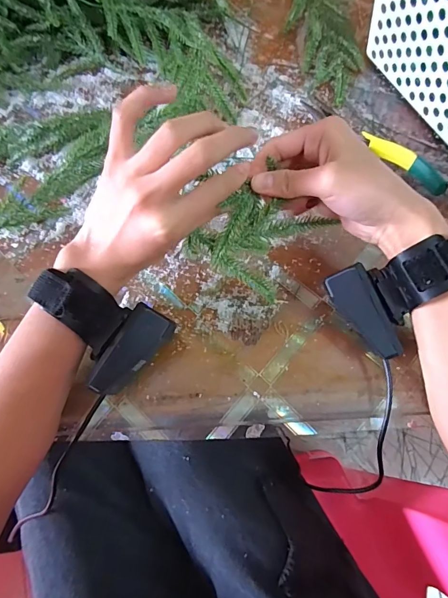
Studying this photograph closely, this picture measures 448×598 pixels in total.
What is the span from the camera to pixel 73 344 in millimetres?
266

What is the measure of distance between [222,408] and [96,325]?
112 millimetres

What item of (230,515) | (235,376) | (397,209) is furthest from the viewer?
(230,515)

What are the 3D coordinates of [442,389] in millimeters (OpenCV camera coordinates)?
(145, 60, 247)

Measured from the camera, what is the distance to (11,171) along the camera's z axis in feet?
1.268

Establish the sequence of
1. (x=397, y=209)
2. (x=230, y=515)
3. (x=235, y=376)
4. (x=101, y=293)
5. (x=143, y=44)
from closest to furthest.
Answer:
(x=397, y=209)
(x=101, y=293)
(x=235, y=376)
(x=230, y=515)
(x=143, y=44)

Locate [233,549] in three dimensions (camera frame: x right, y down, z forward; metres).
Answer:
(0.008, 0.215, 0.322)

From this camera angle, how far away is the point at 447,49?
0.309m

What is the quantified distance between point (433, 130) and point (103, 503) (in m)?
0.465

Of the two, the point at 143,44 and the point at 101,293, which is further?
the point at 143,44

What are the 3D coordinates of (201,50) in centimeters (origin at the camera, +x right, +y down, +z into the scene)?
(-2.3, -25.1, 38.8)

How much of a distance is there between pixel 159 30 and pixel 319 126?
27.8 cm

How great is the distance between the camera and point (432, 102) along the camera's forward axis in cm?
34.9

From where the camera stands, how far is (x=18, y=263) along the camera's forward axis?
34.7 cm

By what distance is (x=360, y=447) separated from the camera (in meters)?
0.743

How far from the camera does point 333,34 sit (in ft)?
1.380

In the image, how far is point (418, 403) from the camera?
0.924 ft

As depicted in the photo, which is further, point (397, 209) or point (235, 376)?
point (235, 376)

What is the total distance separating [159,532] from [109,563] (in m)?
0.047

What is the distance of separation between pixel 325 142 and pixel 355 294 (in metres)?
0.104

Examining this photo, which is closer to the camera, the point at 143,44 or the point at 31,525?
the point at 31,525

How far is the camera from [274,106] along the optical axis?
0.395 meters

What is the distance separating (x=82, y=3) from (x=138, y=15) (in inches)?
2.31
